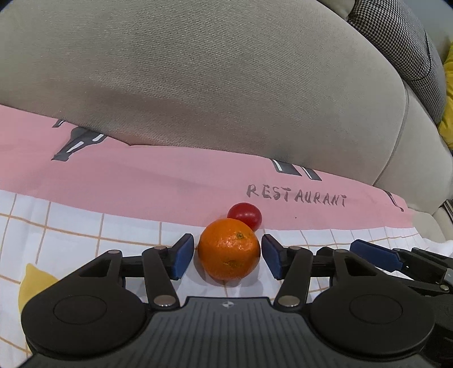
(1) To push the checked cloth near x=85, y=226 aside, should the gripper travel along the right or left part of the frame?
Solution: left
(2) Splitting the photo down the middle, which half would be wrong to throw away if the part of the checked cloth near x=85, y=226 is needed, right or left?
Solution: left
